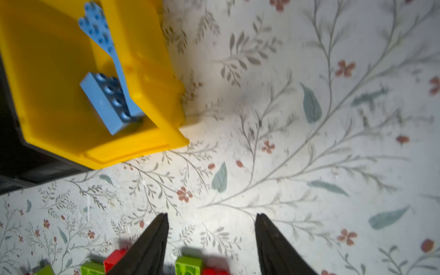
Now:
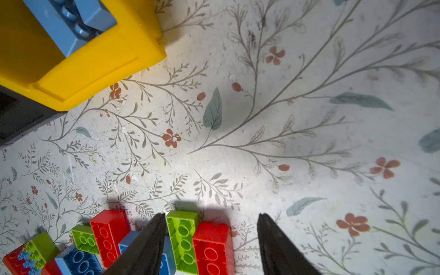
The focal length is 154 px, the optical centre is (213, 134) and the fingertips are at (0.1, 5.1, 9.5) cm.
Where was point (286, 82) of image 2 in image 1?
[275, 166]
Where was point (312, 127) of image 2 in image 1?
[295, 201]
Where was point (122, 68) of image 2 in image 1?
[154, 149]
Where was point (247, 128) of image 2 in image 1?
[246, 195]
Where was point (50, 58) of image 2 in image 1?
[95, 131]
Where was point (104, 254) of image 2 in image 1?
out of view
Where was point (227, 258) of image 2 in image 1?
out of view
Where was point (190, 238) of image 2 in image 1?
out of view
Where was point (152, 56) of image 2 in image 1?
[179, 144]
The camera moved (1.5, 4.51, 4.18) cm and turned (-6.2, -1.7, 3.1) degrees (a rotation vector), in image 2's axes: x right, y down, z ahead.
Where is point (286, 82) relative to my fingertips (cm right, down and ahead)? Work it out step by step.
In image 1: (275, 166)
Lens distortion: small, but non-square pixels can throw off triangulation
Depth ≈ 11.3 cm
Right of the camera ≈ 5.4 cm
Down from the camera ≈ -3.6 cm
Offset = (right, down, depth) - fingertips = (5.4, -3.6, 11.3) - (0.1, 5.1, 9.5) = (5.3, -8.7, 1.8) cm
Between the fingers? no
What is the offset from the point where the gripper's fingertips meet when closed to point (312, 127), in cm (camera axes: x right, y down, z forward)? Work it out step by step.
In image 1: (295, 201)
Lens distortion: small, but non-square pixels can throw off triangulation
Depth ≈ 11.4 cm
Right of the camera = (x - centre x) · depth / focal length = (312 - 213) · 11.4 / 154 = 7.3 cm
Down from the camera = (y - centre y) · depth / focal length = (127 - 134) · 11.4 / 154 = -0.5 cm
Offset = (right, down, depth) - fingertips = (7.3, -0.5, 11.4) - (0.1, 5.1, 9.5) = (7.2, -5.6, 1.9) cm
Between the fingers? no
